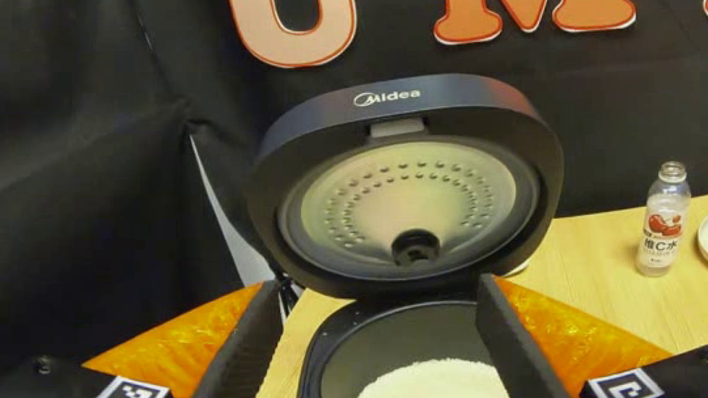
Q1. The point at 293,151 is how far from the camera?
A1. 24.9 cm.

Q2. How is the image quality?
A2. The image is a little soft and grainy, but the lighting is good enough to see the main objects clearly.

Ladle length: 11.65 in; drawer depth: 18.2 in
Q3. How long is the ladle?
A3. The ladle is 11.65 in long.

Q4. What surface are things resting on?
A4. They are on a light, wood-grained tabletop.

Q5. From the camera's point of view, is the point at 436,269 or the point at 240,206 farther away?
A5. The point at 240,206.

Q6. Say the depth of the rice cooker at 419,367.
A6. 45.4 cm.

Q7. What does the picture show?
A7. An open Midea rice cooker with white contents sits on a light wooden surface between two gripper fingers, with a small bottle to the right and a black cloth with orange letters behind.

